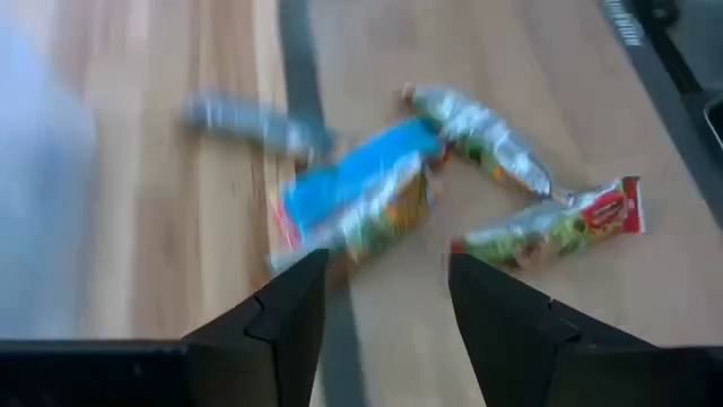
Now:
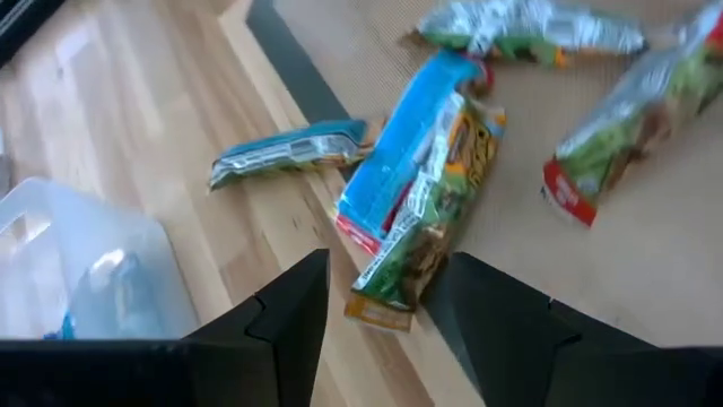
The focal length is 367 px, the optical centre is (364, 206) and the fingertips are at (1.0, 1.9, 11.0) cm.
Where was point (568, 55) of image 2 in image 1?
[503, 175]
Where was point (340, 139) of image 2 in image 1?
[311, 141]
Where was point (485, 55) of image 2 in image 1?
[449, 142]
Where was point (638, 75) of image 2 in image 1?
[536, 212]
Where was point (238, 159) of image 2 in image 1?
[214, 112]
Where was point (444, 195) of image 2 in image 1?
[373, 229]
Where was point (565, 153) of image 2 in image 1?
[470, 239]
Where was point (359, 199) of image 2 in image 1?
[302, 196]
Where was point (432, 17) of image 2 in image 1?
[427, 92]
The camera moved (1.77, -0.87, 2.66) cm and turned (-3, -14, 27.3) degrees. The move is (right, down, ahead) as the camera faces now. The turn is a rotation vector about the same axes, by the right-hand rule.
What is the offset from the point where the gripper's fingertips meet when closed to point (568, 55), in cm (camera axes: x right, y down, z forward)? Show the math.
Match in image 1: (503, 175)
Lens distortion: small
Corrected for the turn = (503, 175) rotated by (3, 14, -27.3) degrees = (576, 59)
Disparity in x = 576 − 568 = 8 px, too small to triangulate
Estimated depth ≈ 18.6 cm
Right of the camera ≈ 10.5 cm
Down from the camera ≈ -7.7 cm
Offset = (right, down, depth) − fingertips = (10.5, -7.7, 18.6) − (1.0, 1.9, 11.0) = (9.5, -9.6, 7.6) cm
Between the fingers? no
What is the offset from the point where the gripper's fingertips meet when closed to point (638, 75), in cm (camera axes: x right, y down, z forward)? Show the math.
Match in image 1: (536, 212)
Lens distortion: small
Corrected for the turn = (536, 212) rotated by (3, 14, -27.3) degrees = (635, 76)
Disparity in x = 635 − 638 = -3 px, too small to triangulate
Estimated depth ≈ 16.6 cm
Right of the camera ≈ 12.6 cm
Down from the camera ≈ -6.0 cm
Offset = (right, down, depth) − fingertips = (12.6, -6.0, 16.6) − (1.0, 1.9, 11.0) = (11.6, -7.9, 5.6) cm
Between the fingers? no
